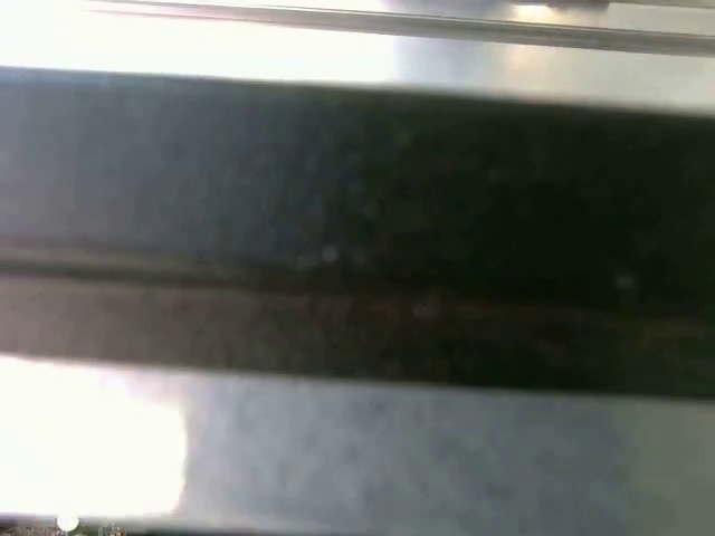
how far is the point at [374, 17] from the point at [650, 22] in real life
Report lengths in centimeters. Answer: Approx. 12.3 centimeters.
How much distance separates the camera from the point at [374, 17] in centimeters? Answer: Approx. 19.5 centimeters.
What's the camera depth reading for the point at [382, 32] in centimeters? Answer: Approx. 19.5 centimeters.
